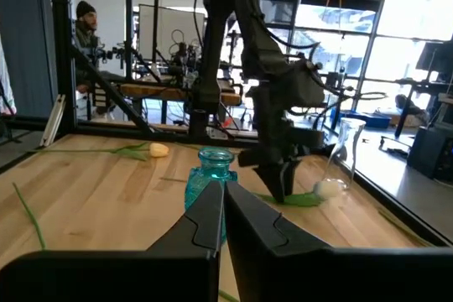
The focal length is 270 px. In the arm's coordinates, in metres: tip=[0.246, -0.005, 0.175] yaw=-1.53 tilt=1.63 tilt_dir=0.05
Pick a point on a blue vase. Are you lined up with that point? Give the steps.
Blue vase: pixel (216, 158)
Going straight down, the gripper lands: below the picture
Offset right in the picture ≈ 0.013 m
Offset up in the picture ≈ 0.219 m
Picture right, in the arm's axes = (cos(yaw), sin(yaw)) = (cos(-1.53), sin(-1.53)) = (0.041, -0.999)
Picture up, in the arm's axes = (-sin(yaw), cos(yaw)) = (0.999, 0.041)
Move = offset right × picture right + offset up × picture up = 0.013 × (0.041, -0.999) + 0.219 × (0.999, 0.041) = (0.219, -0.004) m
Target = tip + move = (0.246, -0.005) + (0.219, -0.004) = (0.465, -0.009) m
Distance to move = √(0.219² + (-0.004)²) = 0.219 m
Lined up (within 0.02 m)? 0.219 ≥ 0.02, so no
